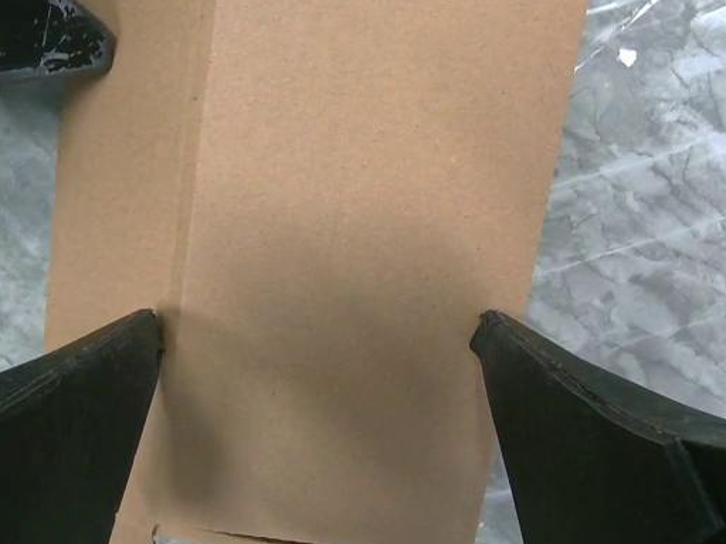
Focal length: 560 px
(1) Next, the distance between the surface at x=34, y=459 and the surface at x=91, y=196. Answer in inches. No need to be exact.
Solution: Close to 4 inches.
(2) Is the distance from the camera to the surface at x=447, y=47 smaller than the distance from the camera to the surface at x=34, y=459?
Solution: nope
(3) What's the straight distance from the surface at x=173, y=143 over to the surface at x=302, y=363, in inches? No need to be exact.
Solution: Best guess: 3 inches.
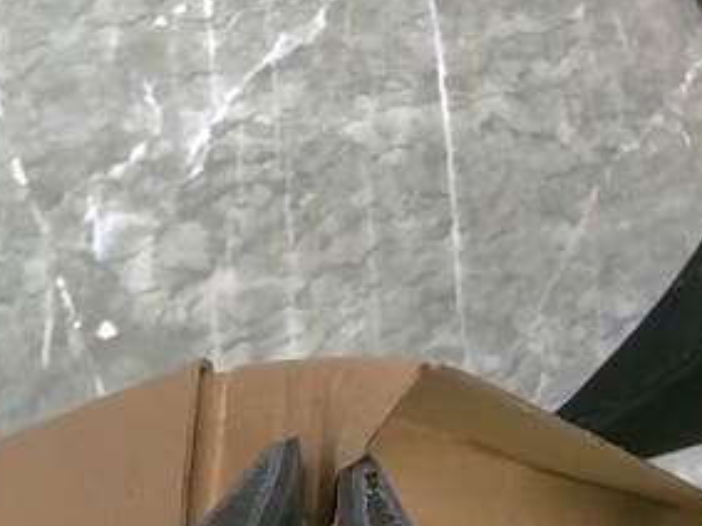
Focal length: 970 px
(4) Next, the distance between the surface at x=432, y=229 and the surface at x=693, y=127. Answer in inches. No need to be exact.
Solution: Close to 8 inches.
(5) Is the distance from the camera to the surface at x=693, y=127 smaller than the distance from the camera to the surface at x=83, y=231?
Solution: nope
(6) What's the straight distance from the surface at x=601, y=125 over to the surface at x=83, y=231, in inches? No need to be exact.
Solution: Best guess: 10 inches.
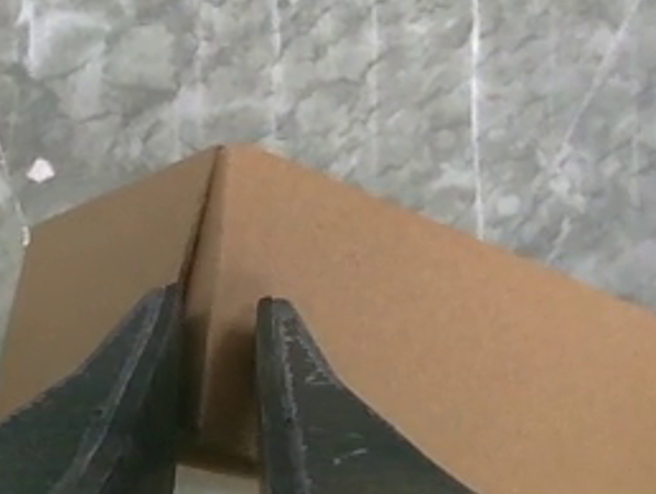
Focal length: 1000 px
(7) Next, the distance between the surface at x=446, y=375 and the surface at x=191, y=416. Answer in inches. No need to be exact.
Solution: Close to 2 inches.
(8) Is the distance from the camera to the surface at x=199, y=14 smaller than the distance from the camera to the surface at x=232, y=220?
Solution: nope
(9) What's the straight distance from the surface at x=476, y=352 over to the surface at x=49, y=103, in inches? No need to be exact.
Solution: Best guess: 5 inches.
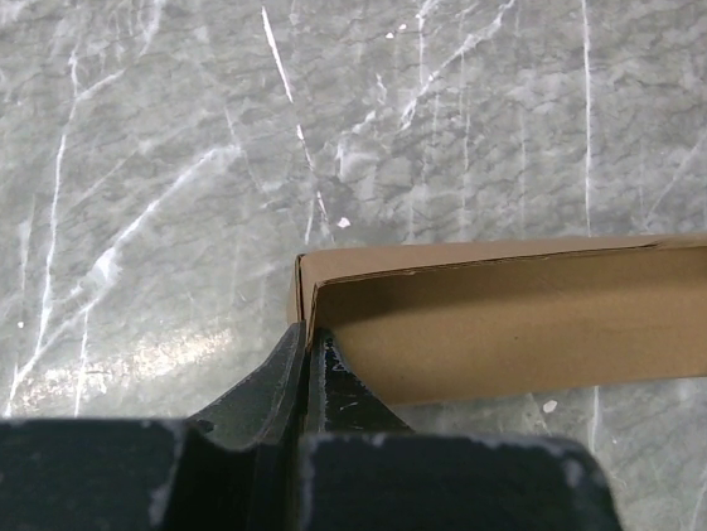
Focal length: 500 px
(10) Next, the distance between the surface at x=378, y=410 and the surface at x=466, y=112. Answer in inches. No need to be exact.
Solution: Close to 10 inches.
(11) Is the distance from the camera to the surface at x=542, y=18 smaller than the distance from the camera to the surface at x=664, y=454?
Solution: nope
(12) What's the straight distance from the surface at x=542, y=18 over to the surface at x=266, y=71, in inches? No need to be exact.
Solution: Best guess: 7 inches.
